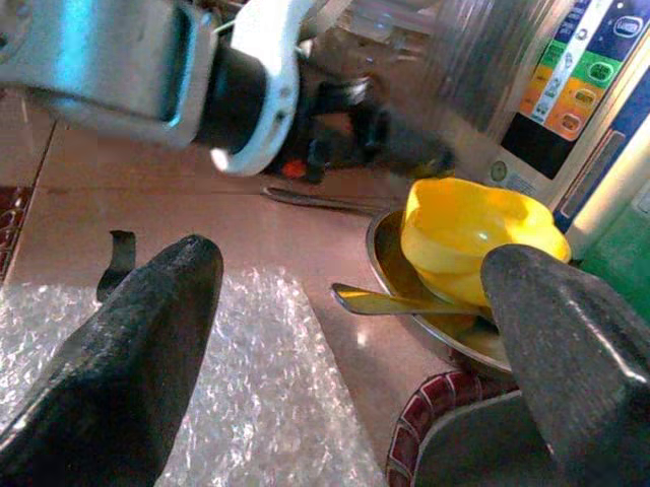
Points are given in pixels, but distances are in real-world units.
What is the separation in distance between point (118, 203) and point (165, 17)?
180 millimetres

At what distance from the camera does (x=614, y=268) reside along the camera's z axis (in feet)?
0.934

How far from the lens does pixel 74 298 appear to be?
0.631ft

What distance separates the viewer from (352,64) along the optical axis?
0.371 metres

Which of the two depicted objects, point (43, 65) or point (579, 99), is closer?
point (43, 65)

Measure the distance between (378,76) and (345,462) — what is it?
1.043 ft

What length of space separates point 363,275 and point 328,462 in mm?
144

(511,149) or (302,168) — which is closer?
(302,168)

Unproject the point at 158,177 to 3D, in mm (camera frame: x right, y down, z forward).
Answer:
(-130, -48, 327)

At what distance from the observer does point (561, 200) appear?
1.059 ft

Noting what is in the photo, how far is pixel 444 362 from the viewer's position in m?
0.235

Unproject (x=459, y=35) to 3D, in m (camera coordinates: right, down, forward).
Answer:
(0.117, -0.171, 0.345)

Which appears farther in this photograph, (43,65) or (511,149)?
(511,149)

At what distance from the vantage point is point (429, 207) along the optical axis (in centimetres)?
27.8

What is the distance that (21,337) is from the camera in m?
0.170

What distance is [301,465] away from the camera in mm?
150

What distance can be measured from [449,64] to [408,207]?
7.26 inches

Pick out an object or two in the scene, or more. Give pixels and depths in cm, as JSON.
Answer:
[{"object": "gold spoon", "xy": [392, 300], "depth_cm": 21.7}]
